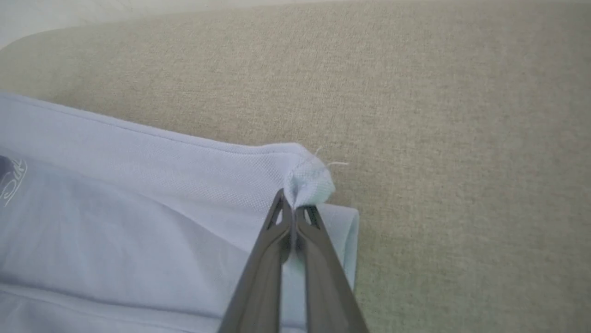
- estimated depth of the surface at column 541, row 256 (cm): 11.4
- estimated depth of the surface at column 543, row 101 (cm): 14.9
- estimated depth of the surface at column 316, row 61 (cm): 19.6
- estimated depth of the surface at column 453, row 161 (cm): 14.1
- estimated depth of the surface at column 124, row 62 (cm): 25.4
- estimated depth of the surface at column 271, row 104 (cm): 18.4
